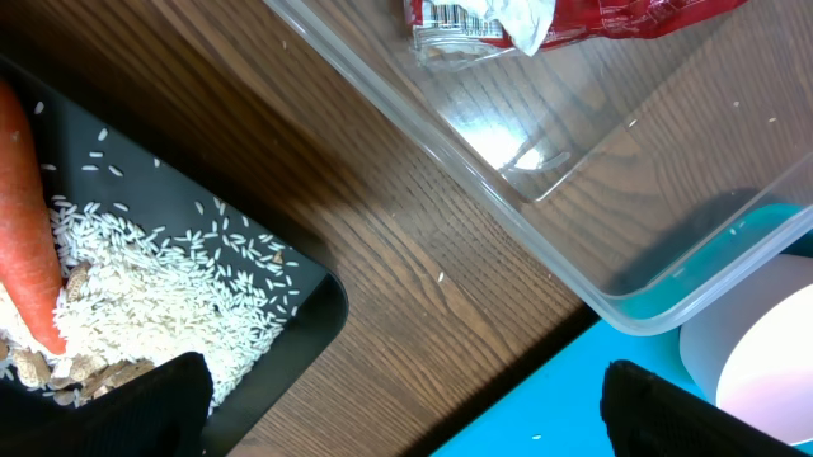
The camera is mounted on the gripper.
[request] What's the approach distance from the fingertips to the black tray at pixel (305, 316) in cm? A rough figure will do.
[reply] Approx. 11cm
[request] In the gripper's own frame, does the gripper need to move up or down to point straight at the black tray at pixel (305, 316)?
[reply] Down
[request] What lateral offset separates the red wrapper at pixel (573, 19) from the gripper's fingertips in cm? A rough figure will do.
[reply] Right 6cm
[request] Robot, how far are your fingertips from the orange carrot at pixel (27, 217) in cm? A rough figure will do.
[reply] Approx. 18cm
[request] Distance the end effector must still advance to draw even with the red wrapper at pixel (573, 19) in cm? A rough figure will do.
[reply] Approx. 11cm
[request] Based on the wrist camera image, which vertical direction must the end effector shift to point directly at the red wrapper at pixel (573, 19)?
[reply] Up
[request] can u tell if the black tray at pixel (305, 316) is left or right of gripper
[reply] Left
